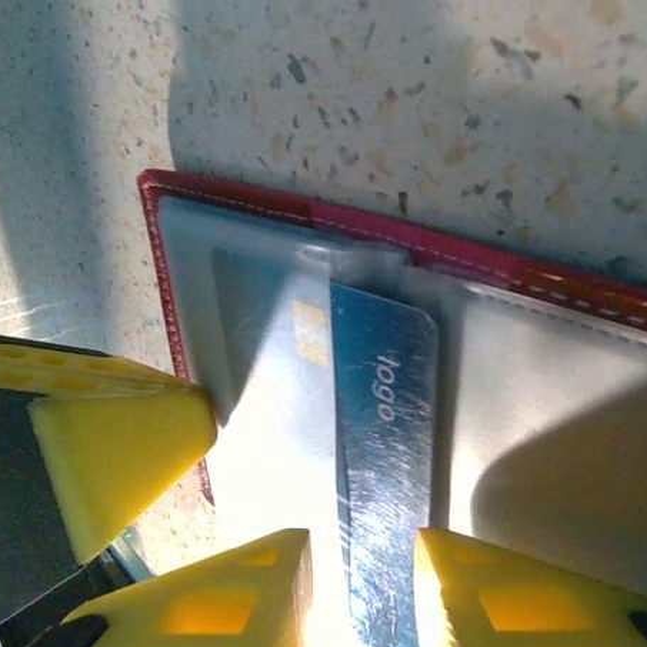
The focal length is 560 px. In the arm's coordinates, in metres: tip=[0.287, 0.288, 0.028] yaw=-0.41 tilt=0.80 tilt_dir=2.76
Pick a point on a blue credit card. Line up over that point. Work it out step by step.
Blue credit card: pixel (386, 339)
Spot straight below the gripper: (406, 523)
Gap right in the image ≈ -0.004 m
Gap up in the image ≈ 0.035 m
Image right, in the arm's axes = (cos(yaw), sin(yaw)) = (cos(-0.41), sin(-0.41)) = (0.917, -0.399)
Image up, in the arm's axes = (-sin(yaw), cos(yaw)) = (0.399, 0.917)
Move = gap right × image right + gap up × image up = -0.004 × (0.917, -0.399) + 0.035 × (0.399, 0.917) = (0.010, 0.034) m
New position = tip + move = (0.287, 0.288) + (0.010, 0.034) = (0.297, 0.322) m
Distance to move = √(0.010² + 0.034²) = 0.035 m
Lined up before the move (within 0.02 m)? 0.035 ≥ 0.02, so no
